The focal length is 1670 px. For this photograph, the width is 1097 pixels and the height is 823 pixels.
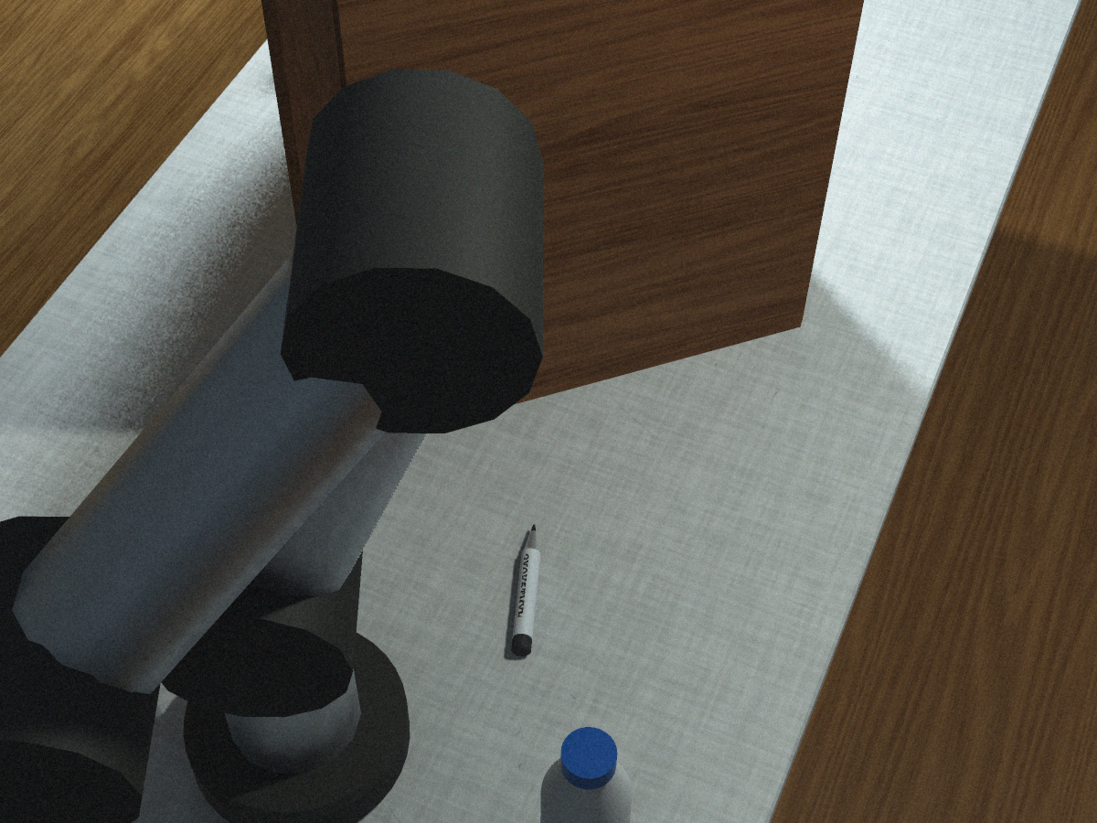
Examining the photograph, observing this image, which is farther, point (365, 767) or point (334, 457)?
point (365, 767)

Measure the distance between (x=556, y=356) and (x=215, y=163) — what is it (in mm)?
374

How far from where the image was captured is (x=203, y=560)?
2.348 feet

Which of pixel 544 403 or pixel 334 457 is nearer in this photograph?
pixel 334 457

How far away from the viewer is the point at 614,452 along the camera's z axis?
3.955 feet

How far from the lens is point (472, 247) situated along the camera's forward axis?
2.135 feet

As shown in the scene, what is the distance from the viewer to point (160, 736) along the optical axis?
41.86 inches

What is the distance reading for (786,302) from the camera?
1.25m

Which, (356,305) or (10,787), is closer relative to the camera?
(356,305)

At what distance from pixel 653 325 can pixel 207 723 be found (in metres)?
0.43

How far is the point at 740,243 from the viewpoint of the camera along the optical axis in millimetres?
1179

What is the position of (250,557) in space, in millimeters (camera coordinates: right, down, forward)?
(-129, 63, 726)

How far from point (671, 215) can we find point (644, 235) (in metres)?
0.02

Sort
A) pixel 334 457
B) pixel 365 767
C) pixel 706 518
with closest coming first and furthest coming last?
1. pixel 334 457
2. pixel 365 767
3. pixel 706 518

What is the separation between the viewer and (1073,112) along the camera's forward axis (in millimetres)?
2335

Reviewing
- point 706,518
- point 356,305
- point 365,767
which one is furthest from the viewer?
point 706,518

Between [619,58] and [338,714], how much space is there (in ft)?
1.40

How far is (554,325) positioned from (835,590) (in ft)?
0.88

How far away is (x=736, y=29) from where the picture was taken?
3.348 ft

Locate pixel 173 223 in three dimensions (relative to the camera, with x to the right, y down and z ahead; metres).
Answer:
(-0.302, -0.151, 1.344)

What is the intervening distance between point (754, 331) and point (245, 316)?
625 millimetres

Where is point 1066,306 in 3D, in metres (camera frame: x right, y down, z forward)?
(0.653, -0.132, 2.110)

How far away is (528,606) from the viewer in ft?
3.64
